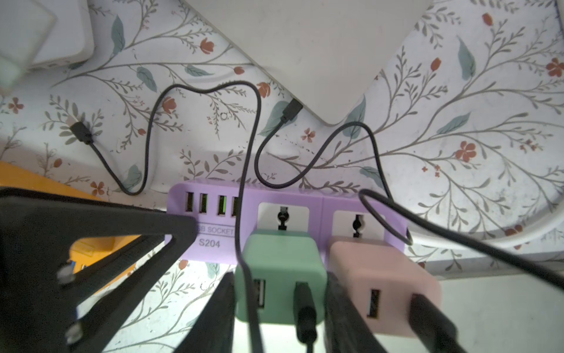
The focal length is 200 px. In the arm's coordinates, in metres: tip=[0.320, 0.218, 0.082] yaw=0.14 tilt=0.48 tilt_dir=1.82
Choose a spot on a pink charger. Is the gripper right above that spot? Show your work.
Pink charger: at (375, 269)
Spot straight below the gripper: (280, 285)
Offset right in the picture ≈ 0.045 m
Offset up in the picture ≈ 0.009 m
Picture right, in the arm's axes = (cos(yaw), sin(yaw)) = (cos(0.14), sin(0.14)) = (0.990, 0.140)
Picture up, in the arm's axes = (-sin(yaw), cos(yaw)) = (-0.140, 0.990)
Move = offset right × picture right + offset up × picture up = 0.045 × (0.990, 0.140) + 0.009 × (-0.140, 0.990) = (0.043, 0.015) m
New position = tip + move = (0.320, 0.218) + (0.043, 0.015) = (0.363, 0.233) m
Distance to move = √(0.043² + 0.015²) = 0.046 m
Lined up (within 0.02 m)? 0.046 ≥ 0.02, so no
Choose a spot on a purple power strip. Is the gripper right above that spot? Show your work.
Purple power strip: at (213, 244)
Spot straight below the gripper: (280, 285)
Offset right in the picture ≈ -0.048 m
Offset up in the picture ≈ 0.006 m
Picture right, in the arm's axes = (cos(yaw), sin(yaw)) = (cos(0.14), sin(0.14)) = (0.990, 0.140)
Picture up, in the arm's axes = (-sin(yaw), cos(yaw)) = (-0.140, 0.990)
Move = offset right × picture right + offset up × picture up = -0.048 × (0.990, 0.140) + 0.006 × (-0.140, 0.990) = (-0.048, -0.001) m
New position = tip + move = (0.320, 0.218) + (-0.048, -0.001) = (0.272, 0.217) m
Distance to move = √((-0.048)² + (-0.001)²) = 0.048 m
Lined up (within 0.02 m)? 0.048 ≥ 0.02, so no
